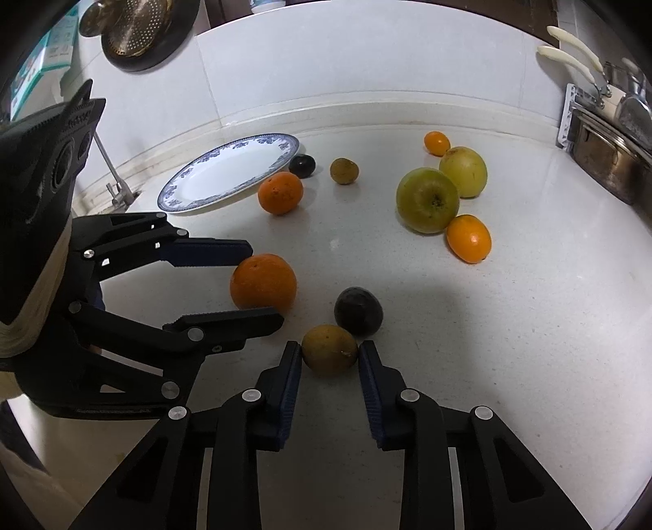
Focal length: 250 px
Find the distance between the point at column 397, row 145 and the camera. A rough figure will do.
306 mm
Find the distance between the point at column 234, row 470 and the camera. A rough figure will do.
43 mm
Find the distance between the point at column 285, row 166 and the camera. A rough figure will do.
287 mm
Find the distance between the point at column 318, row 285 and the camera. A rough figure will do.
170 mm
Find the distance between the point at column 302, row 399 and the camera. A rough figure will do.
123 mm
Find the distance between the point at column 229, row 205 and the camera. A rough figure will do.
254 mm
Quick one: depth of the point at column 533, row 284? A rough figure will do.
144 mm
How far is the point at column 397, row 145 from the point at column 318, row 285? A rough figure will do.
255 mm
